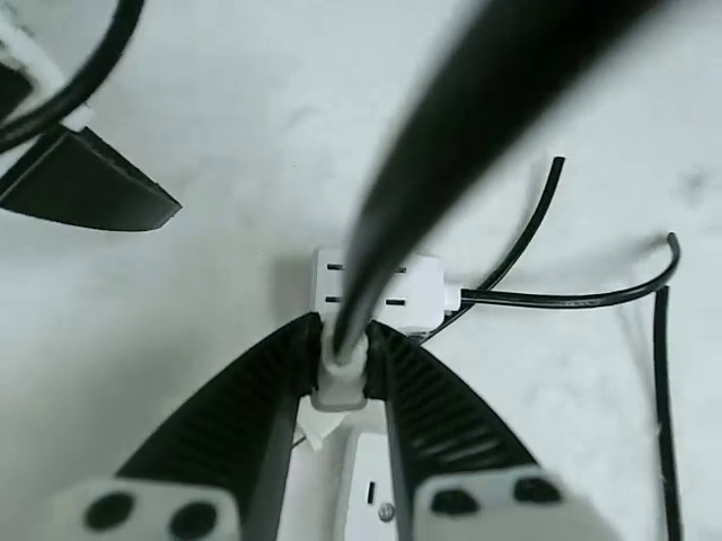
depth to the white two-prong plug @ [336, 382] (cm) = 12.4
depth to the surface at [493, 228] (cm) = 22.6
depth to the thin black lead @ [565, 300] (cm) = 20.7
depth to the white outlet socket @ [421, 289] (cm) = 18.6
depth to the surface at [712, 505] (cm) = 19.6
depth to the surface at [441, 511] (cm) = 7.4
